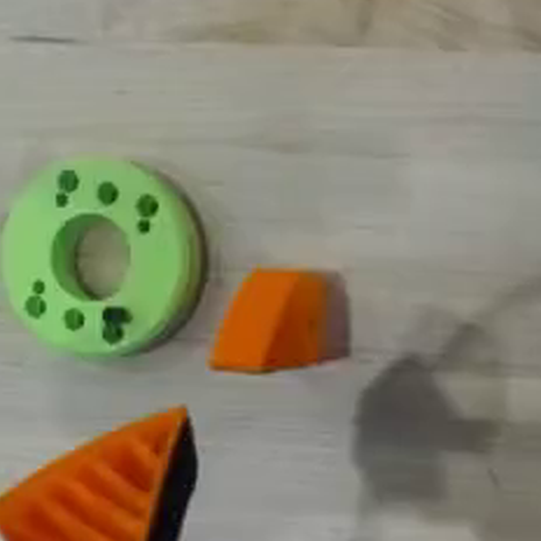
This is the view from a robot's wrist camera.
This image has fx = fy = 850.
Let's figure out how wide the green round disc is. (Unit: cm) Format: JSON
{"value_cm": 8.9}
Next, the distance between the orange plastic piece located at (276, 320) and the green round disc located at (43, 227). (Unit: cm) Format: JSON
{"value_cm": 13.7}
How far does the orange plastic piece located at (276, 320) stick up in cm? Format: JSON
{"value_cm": 8.7}
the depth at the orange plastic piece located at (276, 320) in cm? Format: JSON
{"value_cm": 30.5}
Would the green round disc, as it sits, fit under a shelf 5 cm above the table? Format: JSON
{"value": true}
